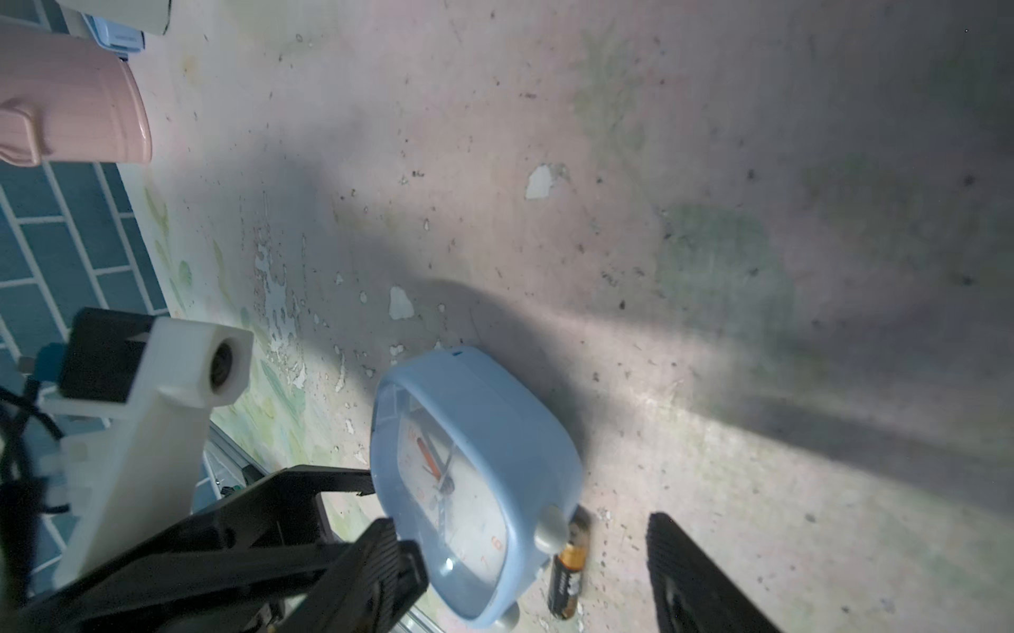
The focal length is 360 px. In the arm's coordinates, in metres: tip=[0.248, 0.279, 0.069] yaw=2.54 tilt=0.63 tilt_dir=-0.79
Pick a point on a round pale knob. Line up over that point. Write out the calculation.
Round pale knob: at (551, 528)
Going straight down, the gripper lands at: (599, 423)
Error right in the image: about 0.000 m
Error up in the image: about -0.018 m
Image right, in the arm's axes = (cos(yaw), sin(yaw)) = (cos(2.54), sin(2.54)) = (-0.824, 0.566)
Image up, in the arm's axes = (-sin(yaw), cos(yaw)) = (-0.566, -0.824)
Move = error right * image right + error up * image up = 0.000 * (-0.824, 0.566) + (-0.018) * (-0.566, -0.824) = (0.010, 0.015) m
Target = tip + move = (0.248, 0.279) + (0.010, 0.015) = (0.258, 0.294) m
Distance to move = sqrt(0.010^2 + 0.015^2) = 0.018 m
Lined up before moving (within 0.02 m)? 0.018 < 0.02, so yes
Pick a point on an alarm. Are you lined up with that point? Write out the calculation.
Alarm: at (473, 453)
Going straight down, the gripper lands at: (599, 423)
Error right in the image: about -0.024 m
Error up in the image: about 0.004 m
Image right, in the arm's axes = (cos(yaw), sin(yaw)) = (cos(2.54), sin(2.54)) = (-0.824, 0.566)
Image up, in the arm's axes = (-sin(yaw), cos(yaw)) = (-0.566, -0.824)
Move = error right * image right + error up * image up = -0.024 * (-0.824, 0.566) + 0.004 * (-0.566, -0.824) = (0.018, -0.017) m
Target = tip + move = (0.248, 0.279) + (0.018, -0.017) = (0.266, 0.262) m
Distance to move = sqrt(0.018^2 + (-0.017)^2) = 0.025 m
Lined up (within 0.02 m)? 0.025 >= 0.02, so no
